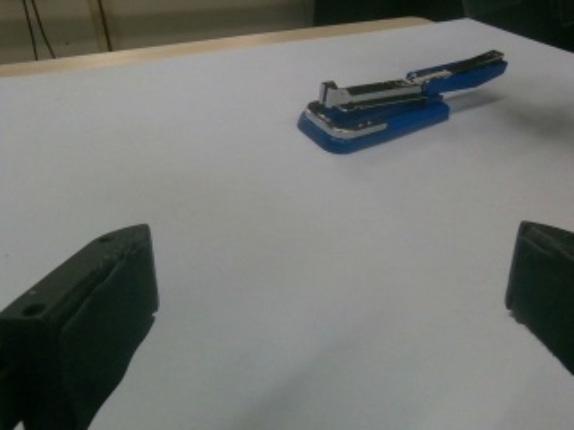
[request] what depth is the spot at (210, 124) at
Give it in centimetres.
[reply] 30.5 cm
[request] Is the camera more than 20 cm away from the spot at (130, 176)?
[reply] yes
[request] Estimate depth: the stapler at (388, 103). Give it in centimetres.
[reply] 30.3 cm
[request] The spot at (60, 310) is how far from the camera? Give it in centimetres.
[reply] 6.1 cm
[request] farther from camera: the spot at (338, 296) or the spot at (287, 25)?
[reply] the spot at (287, 25)
